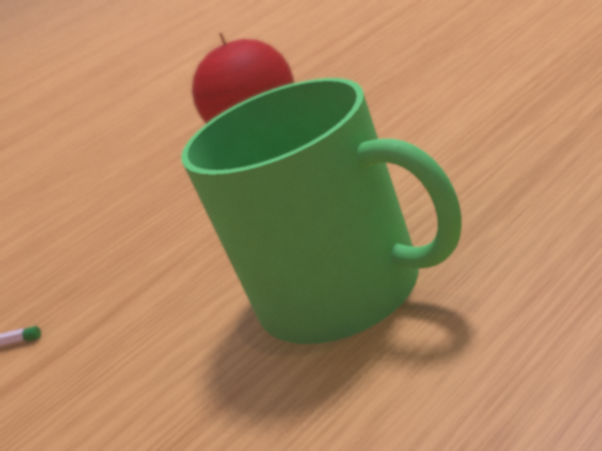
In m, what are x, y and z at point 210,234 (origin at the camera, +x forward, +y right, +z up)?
(0.452, -0.058, -0.006)

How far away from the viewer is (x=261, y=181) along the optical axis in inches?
11.07

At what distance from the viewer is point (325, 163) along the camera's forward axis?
0.28 m

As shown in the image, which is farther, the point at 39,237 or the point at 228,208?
the point at 39,237

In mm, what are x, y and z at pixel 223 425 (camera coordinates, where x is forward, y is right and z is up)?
(301, -33, -84)

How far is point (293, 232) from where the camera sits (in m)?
0.29

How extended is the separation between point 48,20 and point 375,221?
59.34 inches

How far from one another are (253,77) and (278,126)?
0.561 feet

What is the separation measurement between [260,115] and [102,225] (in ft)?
0.72

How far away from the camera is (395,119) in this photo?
0.50m

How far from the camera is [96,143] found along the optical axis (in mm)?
699

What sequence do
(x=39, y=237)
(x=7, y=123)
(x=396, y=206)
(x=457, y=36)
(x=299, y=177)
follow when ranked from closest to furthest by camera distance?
1. (x=299, y=177)
2. (x=396, y=206)
3. (x=39, y=237)
4. (x=457, y=36)
5. (x=7, y=123)

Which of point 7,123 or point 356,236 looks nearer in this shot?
point 356,236

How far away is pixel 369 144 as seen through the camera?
0.945ft

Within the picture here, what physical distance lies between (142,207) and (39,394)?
0.19 metres

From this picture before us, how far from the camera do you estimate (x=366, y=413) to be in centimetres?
27.8

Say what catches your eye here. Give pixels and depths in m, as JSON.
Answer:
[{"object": "mug", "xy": [316, 209], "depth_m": 0.289}]

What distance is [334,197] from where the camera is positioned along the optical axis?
0.951 feet
